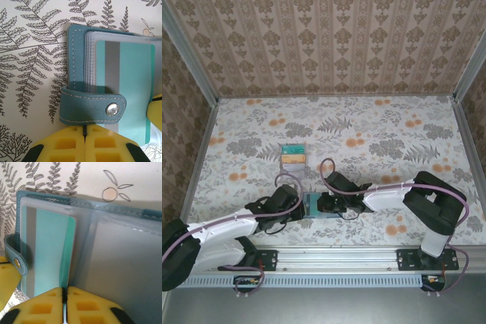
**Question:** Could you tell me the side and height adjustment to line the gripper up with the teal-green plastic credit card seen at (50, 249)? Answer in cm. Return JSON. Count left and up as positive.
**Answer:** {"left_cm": 1.0, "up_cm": 2.8}

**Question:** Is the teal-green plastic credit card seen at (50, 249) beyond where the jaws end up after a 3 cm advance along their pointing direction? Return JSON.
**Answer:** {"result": false}

